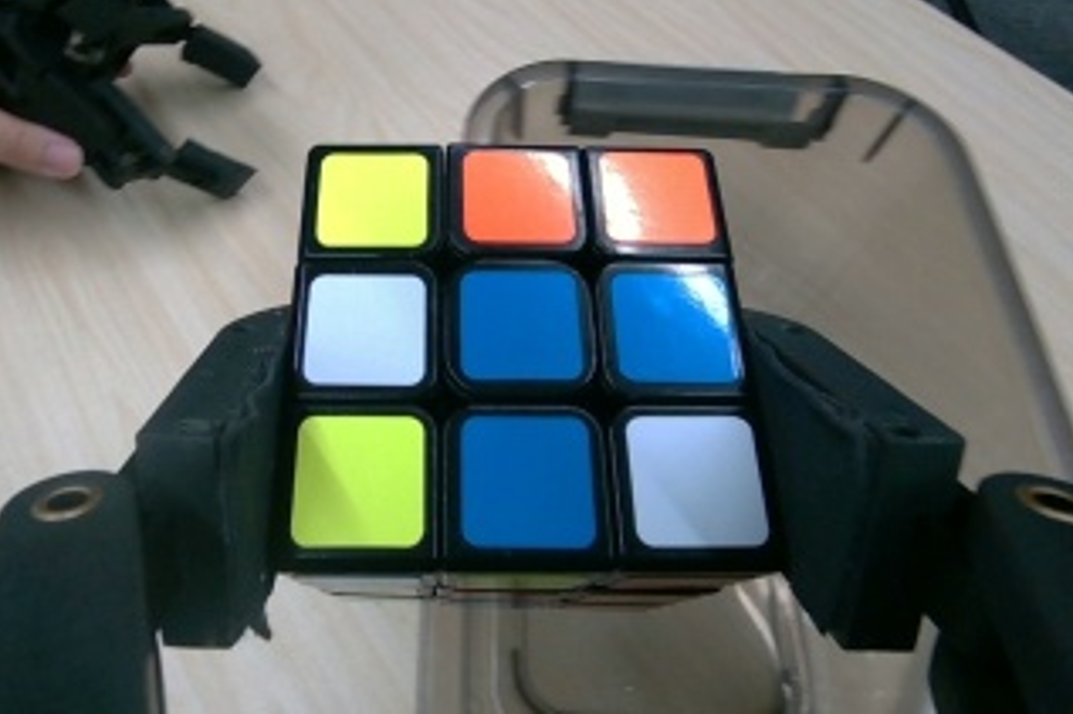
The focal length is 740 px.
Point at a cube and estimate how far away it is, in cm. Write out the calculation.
Position in the image: (526, 350)
Edges: (292, 377), (746, 377)
Size in pixels = 746 - 292 = 454 px
Actual size: about 5.4 cm
Distance = focal length * actual size / size in pixels = 740 * 5.4 / 454 = 8.8 cm
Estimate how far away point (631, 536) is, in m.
0.080
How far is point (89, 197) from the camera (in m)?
0.393
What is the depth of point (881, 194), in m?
0.262
